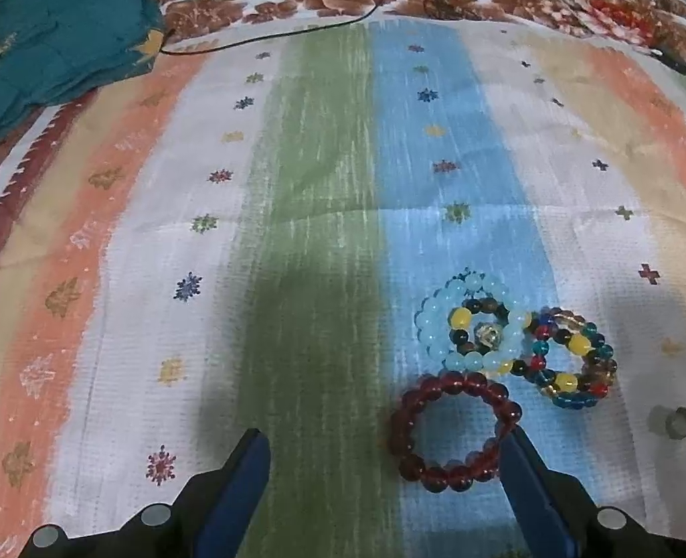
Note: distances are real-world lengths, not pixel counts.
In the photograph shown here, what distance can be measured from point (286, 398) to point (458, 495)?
0.347ft

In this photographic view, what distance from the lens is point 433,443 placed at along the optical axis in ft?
0.651

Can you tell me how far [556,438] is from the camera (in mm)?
193

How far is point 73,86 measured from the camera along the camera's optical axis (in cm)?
51.0

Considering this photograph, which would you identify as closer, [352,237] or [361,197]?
[352,237]

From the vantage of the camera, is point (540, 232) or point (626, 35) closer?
point (540, 232)

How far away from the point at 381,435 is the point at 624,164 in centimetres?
33.6

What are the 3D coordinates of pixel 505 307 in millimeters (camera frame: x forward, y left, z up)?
(243, -101, -16)

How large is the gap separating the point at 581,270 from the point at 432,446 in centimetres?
16.3

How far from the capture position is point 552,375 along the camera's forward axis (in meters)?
0.214

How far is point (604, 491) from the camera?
0.560ft

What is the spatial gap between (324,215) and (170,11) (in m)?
0.649

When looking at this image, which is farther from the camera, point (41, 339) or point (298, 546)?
point (41, 339)

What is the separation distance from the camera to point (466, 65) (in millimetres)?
429

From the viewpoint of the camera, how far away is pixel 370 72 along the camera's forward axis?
42.5 centimetres

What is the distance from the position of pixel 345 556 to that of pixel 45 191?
1.520ft

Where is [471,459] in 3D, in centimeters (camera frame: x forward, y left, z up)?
(19.1, -6.6, -9.3)

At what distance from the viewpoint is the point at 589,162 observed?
317mm

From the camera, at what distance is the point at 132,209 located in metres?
0.323

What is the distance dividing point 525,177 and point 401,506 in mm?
265

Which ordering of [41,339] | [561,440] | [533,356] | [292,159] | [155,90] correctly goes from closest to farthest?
[561,440]
[533,356]
[41,339]
[292,159]
[155,90]

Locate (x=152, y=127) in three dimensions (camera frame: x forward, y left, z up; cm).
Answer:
(40.1, 21.1, 17.2)

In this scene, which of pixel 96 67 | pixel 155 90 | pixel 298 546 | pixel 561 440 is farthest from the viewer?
pixel 96 67
